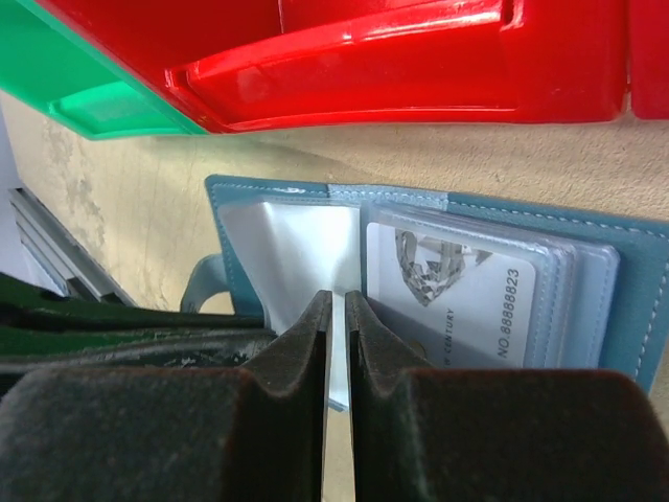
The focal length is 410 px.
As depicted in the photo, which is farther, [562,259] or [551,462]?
[562,259]

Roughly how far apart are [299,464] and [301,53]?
3.13 inches

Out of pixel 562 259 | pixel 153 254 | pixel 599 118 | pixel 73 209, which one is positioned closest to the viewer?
pixel 599 118

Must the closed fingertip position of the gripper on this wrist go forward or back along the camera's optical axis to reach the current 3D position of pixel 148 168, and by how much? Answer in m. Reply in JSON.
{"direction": "forward", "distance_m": 0.103}

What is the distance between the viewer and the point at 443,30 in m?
0.066

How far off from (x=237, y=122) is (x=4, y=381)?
98 mm

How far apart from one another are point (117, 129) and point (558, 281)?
191 millimetres

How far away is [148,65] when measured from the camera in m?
0.113

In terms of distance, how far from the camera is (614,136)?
0.305 ft

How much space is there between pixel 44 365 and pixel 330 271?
0.089 metres

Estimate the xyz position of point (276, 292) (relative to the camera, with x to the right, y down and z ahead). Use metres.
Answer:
(-0.024, 0.013, 0.154)

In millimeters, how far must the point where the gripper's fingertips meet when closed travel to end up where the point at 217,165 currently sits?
100

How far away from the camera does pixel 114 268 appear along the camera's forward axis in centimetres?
35.3

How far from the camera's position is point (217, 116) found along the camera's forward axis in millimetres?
125

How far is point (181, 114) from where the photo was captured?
5.33 inches

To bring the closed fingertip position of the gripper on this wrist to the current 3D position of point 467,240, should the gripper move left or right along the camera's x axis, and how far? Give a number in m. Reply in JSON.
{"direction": "right", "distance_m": 0.033}

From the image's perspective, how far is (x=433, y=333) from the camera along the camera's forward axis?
0.121 m

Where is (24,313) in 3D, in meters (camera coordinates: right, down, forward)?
(-0.102, 0.018, 0.130)

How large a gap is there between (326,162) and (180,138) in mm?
107

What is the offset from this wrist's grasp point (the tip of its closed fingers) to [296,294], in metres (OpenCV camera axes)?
(-0.016, -0.001, 0.007)

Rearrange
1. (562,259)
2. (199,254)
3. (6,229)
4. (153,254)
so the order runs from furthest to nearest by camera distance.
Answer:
1. (6,229)
2. (153,254)
3. (199,254)
4. (562,259)

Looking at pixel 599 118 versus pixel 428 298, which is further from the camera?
pixel 428 298

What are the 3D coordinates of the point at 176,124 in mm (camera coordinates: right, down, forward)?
(-59, -47, 147)

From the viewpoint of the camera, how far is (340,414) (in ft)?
0.638

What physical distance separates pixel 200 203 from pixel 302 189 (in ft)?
0.313

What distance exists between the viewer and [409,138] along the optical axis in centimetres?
12.8

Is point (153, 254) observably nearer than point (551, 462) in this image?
No
